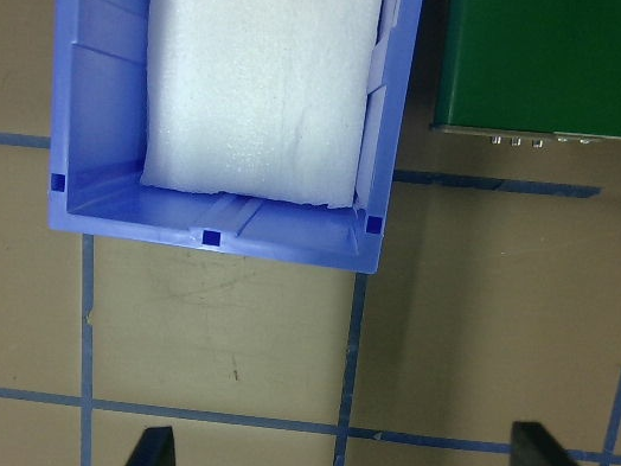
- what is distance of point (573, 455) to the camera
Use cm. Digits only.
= 52
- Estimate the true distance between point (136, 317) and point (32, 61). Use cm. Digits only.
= 24
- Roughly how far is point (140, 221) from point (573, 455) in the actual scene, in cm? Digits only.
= 45
